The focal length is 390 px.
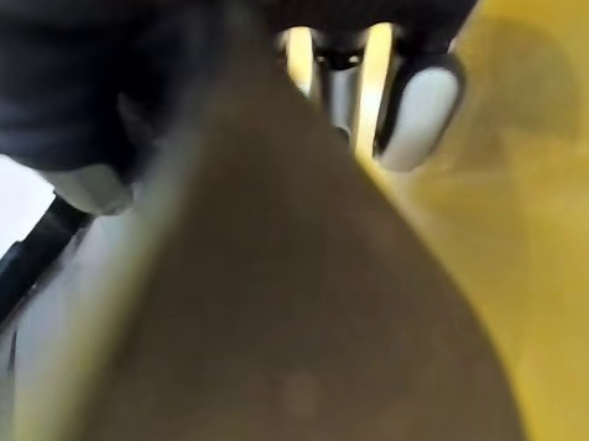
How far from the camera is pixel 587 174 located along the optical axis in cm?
16.6

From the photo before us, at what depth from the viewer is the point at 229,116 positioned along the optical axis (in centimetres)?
8.8

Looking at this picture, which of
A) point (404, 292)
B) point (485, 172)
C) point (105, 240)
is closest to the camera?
point (105, 240)

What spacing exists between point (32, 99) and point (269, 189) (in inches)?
1.94

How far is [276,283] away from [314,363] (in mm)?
24

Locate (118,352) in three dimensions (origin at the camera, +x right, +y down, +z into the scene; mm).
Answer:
(-23, 17, 52)

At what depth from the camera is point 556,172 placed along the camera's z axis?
0.567ft

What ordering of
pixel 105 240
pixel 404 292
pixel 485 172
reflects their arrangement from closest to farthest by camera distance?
pixel 105 240, pixel 404 292, pixel 485 172

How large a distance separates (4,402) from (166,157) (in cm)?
6.7

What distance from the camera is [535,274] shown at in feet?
0.53

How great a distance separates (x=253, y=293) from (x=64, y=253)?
4.1cm

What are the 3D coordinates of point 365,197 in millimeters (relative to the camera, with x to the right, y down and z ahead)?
(13, -4, 68)

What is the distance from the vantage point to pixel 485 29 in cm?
18.2

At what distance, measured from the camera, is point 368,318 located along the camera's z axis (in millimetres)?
108

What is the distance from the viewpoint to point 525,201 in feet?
0.57

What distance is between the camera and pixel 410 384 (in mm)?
115

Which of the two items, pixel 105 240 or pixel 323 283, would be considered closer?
pixel 105 240

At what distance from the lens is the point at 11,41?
6.4 centimetres

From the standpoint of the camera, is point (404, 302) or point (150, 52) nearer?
point (150, 52)

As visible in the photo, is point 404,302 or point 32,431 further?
point 404,302

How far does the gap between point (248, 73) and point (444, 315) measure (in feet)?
0.23

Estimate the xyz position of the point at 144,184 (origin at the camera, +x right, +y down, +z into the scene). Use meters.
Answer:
(-0.037, -0.009, 0.097)

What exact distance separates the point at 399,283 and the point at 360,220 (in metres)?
0.02
